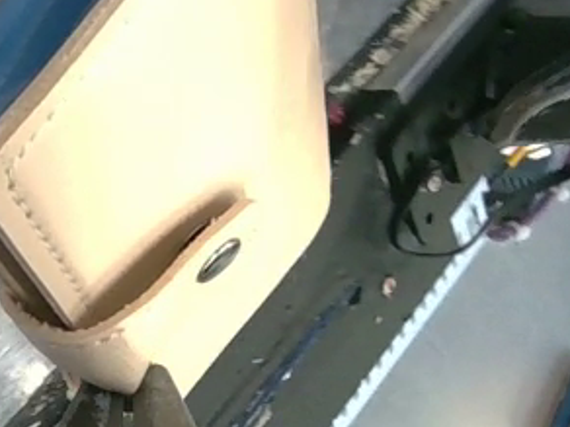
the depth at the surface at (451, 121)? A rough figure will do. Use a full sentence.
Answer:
The surface at (451, 121) lies at roughly 443 millimetres from the camera.
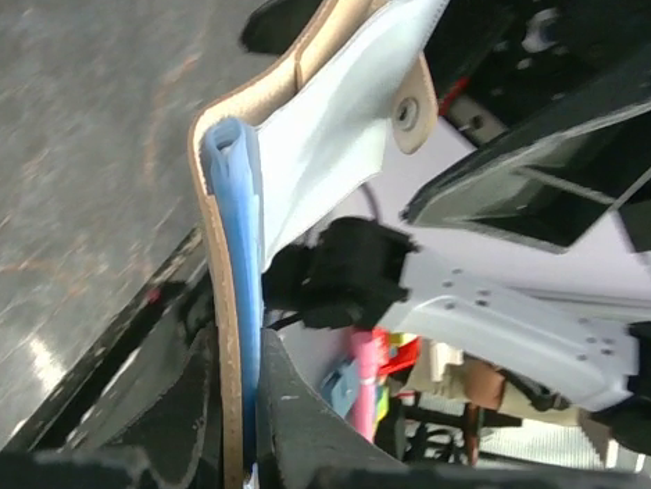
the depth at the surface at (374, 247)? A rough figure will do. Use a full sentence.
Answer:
The surface at (374, 247) lies at roughly 490 millimetres from the camera.
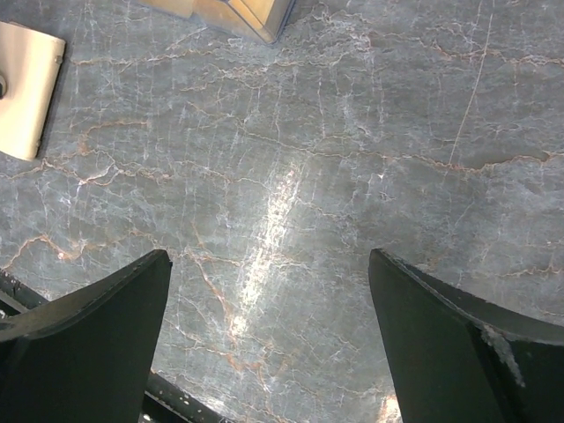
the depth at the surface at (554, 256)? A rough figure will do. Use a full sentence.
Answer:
The surface at (554, 256) lies at roughly 197 millimetres from the camera.
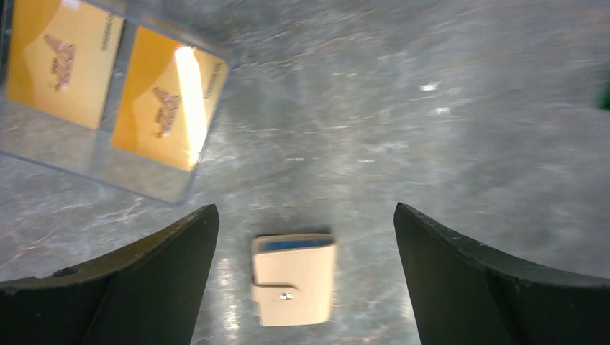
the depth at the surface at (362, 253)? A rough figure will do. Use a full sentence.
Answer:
The surface at (362, 253) lies at roughly 315 millimetres from the camera.
